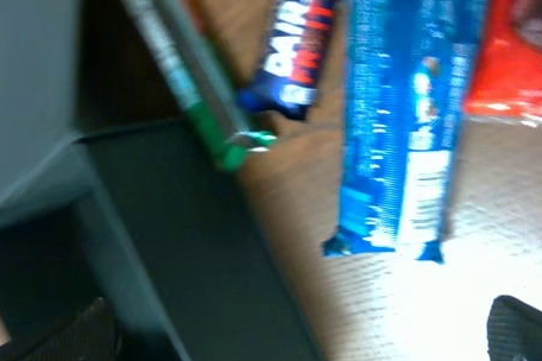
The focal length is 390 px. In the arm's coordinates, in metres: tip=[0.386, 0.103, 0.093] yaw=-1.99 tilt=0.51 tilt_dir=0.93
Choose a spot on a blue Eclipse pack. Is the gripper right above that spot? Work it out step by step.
Blue Eclipse pack: at (418, 11)
Spot straight below the gripper: (374, 231)
Error right in the picture ~ 0.008 m
Error up in the picture ~ 0.077 m
Picture right, in the arm's axes = (cos(yaw), sin(yaw)) = (cos(-1.99), sin(-1.99)) = (-0.407, -0.913)
Picture up, in the arm's axes = (-sin(yaw), cos(yaw)) = (0.913, -0.407)
Move = error right * picture right + error up * picture up = 0.008 * (-0.407, -0.913) + 0.077 * (0.913, -0.407) = (0.067, -0.039) m
Target = tip + move = (0.386, 0.103) + (0.067, -0.039) = (0.453, 0.064) m
Distance to move = sqrt(0.067**2 + (-0.039)**2) = 0.078 m
Lined up (within 0.02 m)? 0.078 >= 0.02, so no
